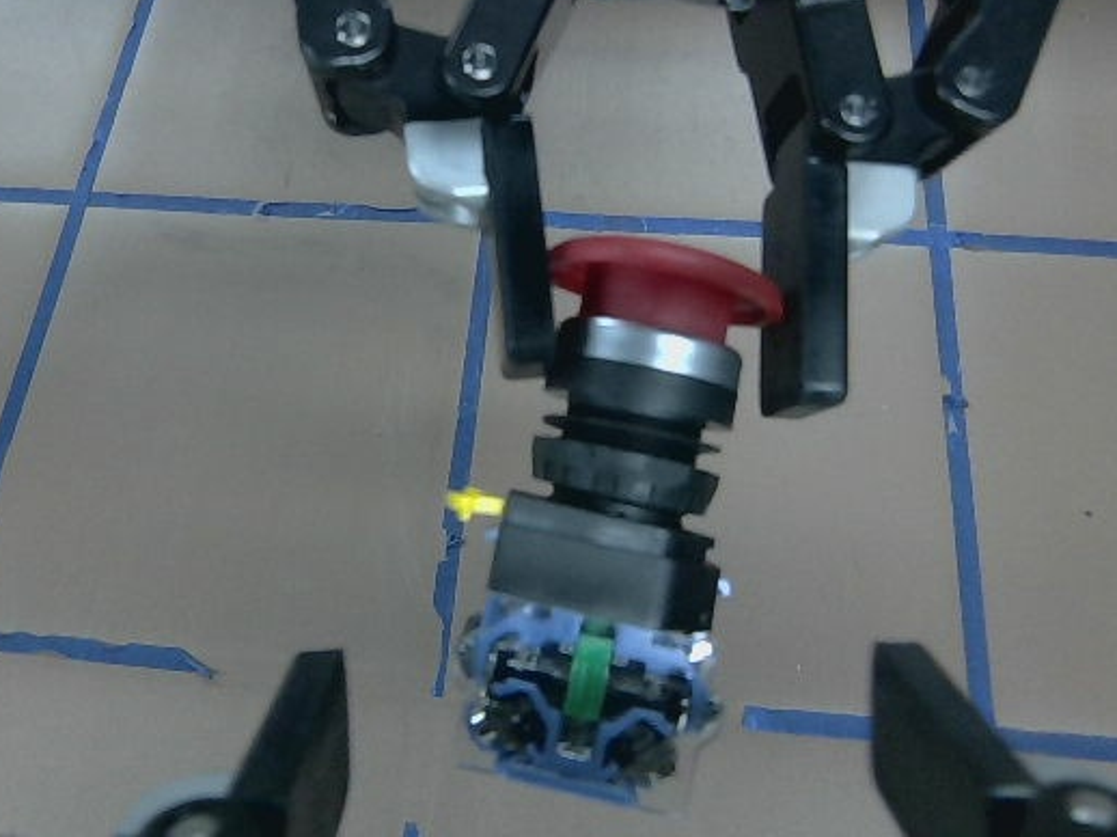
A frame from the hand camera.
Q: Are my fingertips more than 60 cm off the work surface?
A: No
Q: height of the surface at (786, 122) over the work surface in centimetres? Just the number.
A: 33.4
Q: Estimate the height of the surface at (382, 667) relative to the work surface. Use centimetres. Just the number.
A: 0.0
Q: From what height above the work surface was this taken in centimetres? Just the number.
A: 47.5
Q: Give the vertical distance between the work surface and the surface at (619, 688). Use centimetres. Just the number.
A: 31.7
